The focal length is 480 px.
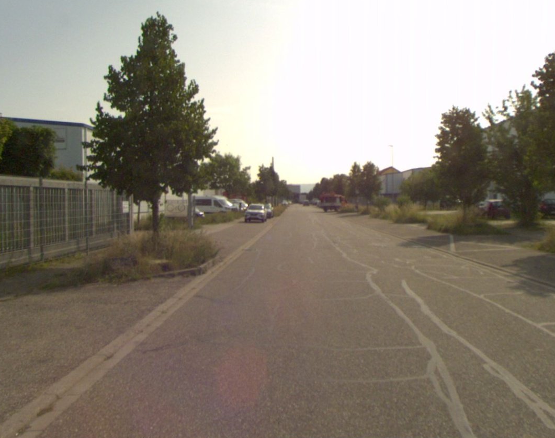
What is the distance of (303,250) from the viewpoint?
16684mm

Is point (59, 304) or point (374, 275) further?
point (374, 275)

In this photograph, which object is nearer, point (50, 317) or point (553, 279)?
point (50, 317)

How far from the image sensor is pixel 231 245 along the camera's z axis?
61.9ft

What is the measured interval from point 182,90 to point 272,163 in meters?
52.9

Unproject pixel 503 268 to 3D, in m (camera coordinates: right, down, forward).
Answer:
(5.52, 1.19, 11.45)

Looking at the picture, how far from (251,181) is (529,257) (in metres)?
45.5

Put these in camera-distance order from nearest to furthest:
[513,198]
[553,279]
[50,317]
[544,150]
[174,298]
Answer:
[50,317], [174,298], [553,279], [544,150], [513,198]

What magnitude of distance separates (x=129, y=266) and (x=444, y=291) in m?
5.98

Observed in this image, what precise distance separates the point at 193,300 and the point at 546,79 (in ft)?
39.8

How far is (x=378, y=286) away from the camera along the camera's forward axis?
9.14 m

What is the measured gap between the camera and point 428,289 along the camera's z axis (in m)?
8.81

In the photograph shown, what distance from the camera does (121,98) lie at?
437 inches

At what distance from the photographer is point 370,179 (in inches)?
2149

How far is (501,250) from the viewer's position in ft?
49.2

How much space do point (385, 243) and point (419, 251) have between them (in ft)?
11.8

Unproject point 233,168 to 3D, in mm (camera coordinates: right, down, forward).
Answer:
(-5098, -5980, 55919)

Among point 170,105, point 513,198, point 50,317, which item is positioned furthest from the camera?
point 513,198

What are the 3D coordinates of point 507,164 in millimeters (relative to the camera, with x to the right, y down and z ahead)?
(11822, -2798, 23901)

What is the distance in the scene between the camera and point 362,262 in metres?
12.7

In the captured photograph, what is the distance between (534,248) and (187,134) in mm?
11079

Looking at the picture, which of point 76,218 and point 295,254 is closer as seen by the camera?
point 76,218

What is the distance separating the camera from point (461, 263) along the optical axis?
12.8m
